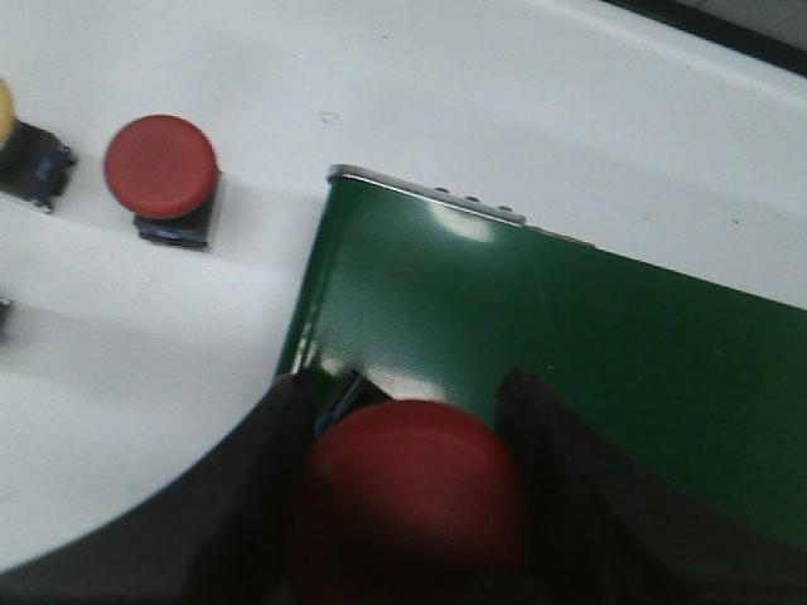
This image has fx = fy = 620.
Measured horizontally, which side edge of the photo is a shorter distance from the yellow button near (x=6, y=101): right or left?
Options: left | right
left
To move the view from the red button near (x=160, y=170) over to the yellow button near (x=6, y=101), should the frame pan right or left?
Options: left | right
left
